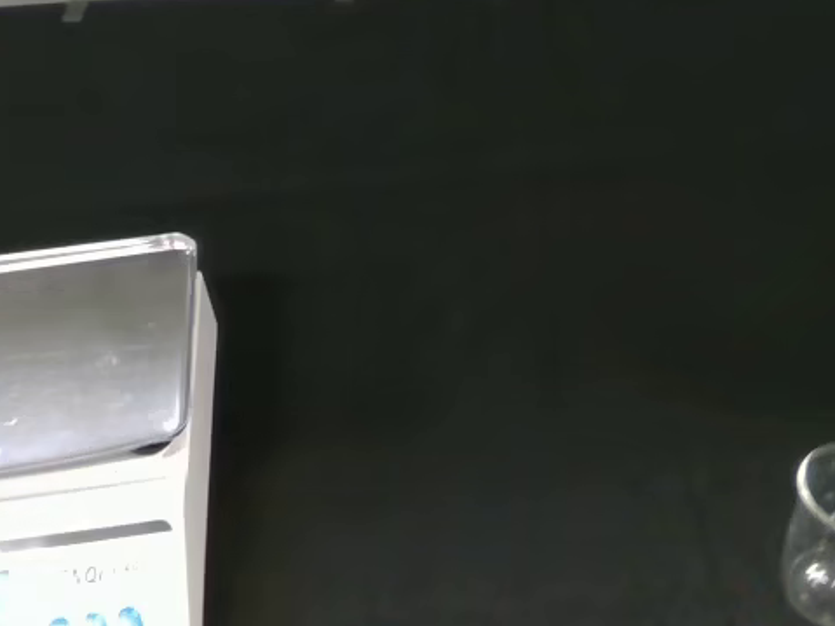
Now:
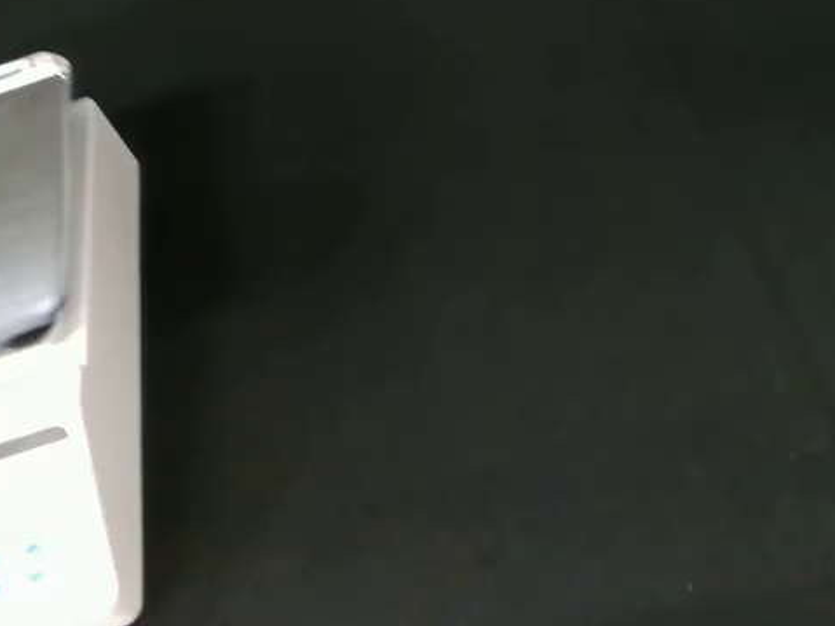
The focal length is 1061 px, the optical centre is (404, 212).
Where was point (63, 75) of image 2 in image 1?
[192, 252]
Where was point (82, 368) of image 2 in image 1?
[185, 479]
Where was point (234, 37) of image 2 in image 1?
[301, 237]
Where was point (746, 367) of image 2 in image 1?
[669, 566]
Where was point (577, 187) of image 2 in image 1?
[559, 409]
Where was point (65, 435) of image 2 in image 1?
[168, 527]
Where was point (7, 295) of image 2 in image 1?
[139, 413]
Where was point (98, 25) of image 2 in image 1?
[189, 205]
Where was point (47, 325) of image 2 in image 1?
[168, 441]
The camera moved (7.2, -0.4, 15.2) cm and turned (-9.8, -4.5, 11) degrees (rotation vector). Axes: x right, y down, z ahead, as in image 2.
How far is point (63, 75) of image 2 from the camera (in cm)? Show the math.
Same point in image 1: (192, 252)
Lens distortion: small
Corrected for the turn = (192, 252) rotated by (9.8, 4.5, -11) degrees = (270, 103)
Disparity in x = 270 - 63 = 207 px
Pixels from centre = 270 - 404 = -134 px
Depth = (focal length * move right - pixels from centre * move ahead) / disparity = (1061 * 7.2 - (-134) * 15.2) / 207 = (7639.2 - (-2036.8)) / 207 = 9676 / 207 = 46.7 cm
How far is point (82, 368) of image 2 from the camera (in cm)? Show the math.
Same point in image 1: (185, 479)
Lens distortion: small
Corrected for the turn = (185, 479) rotated by (9.8, 4.5, -11) degrees = (311, 319)
Disparity in x = 311 - 82 = 229 px
Pixels from centre = 311 - 404 = -93 px
Depth = (focal length * move right - pixels from centre * move ahead) / disparity = (1061 * 7.2 - (-93) * 15.2) / 229 = (7639.2 - (-1413.6)) / 229 = 9052.8 / 229 = 39.5 cm
